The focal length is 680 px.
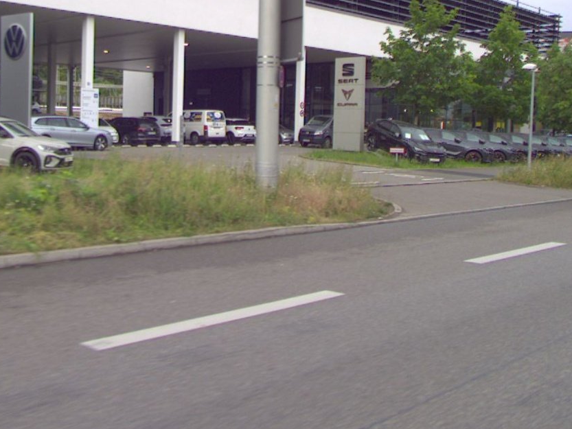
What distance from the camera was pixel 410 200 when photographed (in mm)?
17553

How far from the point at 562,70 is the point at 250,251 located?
2124 centimetres

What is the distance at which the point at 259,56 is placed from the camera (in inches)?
537

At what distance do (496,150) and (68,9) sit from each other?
2119cm

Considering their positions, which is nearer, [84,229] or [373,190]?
[84,229]

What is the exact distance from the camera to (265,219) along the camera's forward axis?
11881 mm

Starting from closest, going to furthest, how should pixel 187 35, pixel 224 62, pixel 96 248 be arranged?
pixel 96 248, pixel 187 35, pixel 224 62

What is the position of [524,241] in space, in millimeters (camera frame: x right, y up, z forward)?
(3672, -380, 11626)

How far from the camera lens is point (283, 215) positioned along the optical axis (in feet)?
40.6

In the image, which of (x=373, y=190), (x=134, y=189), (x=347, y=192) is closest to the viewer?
(x=134, y=189)

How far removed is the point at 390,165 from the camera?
28887mm

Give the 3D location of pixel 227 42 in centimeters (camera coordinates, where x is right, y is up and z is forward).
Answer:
(-366, 1041, 4233)

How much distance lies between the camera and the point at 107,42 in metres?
42.8

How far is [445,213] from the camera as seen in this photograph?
52.4 feet

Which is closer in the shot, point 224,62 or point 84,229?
point 84,229

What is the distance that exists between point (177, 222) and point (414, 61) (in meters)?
29.5

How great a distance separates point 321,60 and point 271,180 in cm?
4220

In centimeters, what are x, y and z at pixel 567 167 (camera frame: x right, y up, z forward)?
(986, 172, 2632)

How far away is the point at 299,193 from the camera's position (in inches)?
543

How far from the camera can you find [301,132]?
41.6m

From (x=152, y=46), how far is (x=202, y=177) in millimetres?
34411

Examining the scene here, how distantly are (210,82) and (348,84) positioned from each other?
98.7ft

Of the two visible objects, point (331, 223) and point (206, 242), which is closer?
point (206, 242)
